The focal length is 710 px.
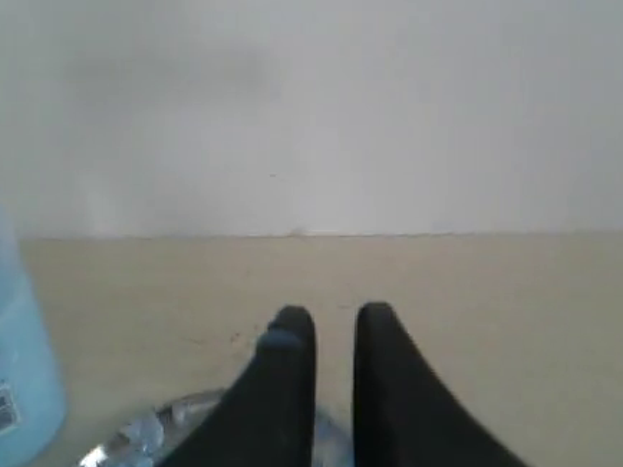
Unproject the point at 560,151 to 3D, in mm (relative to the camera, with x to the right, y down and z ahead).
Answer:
(210, -69, 587)

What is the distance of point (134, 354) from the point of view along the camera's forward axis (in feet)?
1.96

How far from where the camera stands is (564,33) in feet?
1.74

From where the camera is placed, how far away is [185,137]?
25.92 inches

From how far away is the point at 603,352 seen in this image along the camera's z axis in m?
0.51

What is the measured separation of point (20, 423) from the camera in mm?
474

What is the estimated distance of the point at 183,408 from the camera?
511 mm

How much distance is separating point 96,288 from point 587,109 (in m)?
0.47

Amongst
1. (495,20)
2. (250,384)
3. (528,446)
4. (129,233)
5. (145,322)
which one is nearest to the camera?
(250,384)

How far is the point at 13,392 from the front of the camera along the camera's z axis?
45.7 cm

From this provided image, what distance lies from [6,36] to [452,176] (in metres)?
0.42

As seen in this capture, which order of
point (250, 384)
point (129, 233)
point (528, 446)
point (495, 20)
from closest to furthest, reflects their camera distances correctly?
1. point (250, 384)
2. point (528, 446)
3. point (495, 20)
4. point (129, 233)

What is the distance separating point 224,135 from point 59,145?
0.17m

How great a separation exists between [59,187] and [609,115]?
52.3 cm

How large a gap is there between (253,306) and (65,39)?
28.9cm

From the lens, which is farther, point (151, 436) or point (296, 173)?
point (296, 173)

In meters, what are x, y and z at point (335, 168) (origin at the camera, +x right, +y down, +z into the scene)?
(0.022, -0.059, 0.643)

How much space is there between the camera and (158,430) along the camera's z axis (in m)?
0.50

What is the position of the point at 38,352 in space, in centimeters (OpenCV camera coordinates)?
(-17.5, 7.5, 47.4)

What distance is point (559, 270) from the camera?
0.60 metres

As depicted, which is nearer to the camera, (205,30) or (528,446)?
(528,446)

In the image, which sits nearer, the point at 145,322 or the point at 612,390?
the point at 612,390

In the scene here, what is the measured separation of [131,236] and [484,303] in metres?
0.37
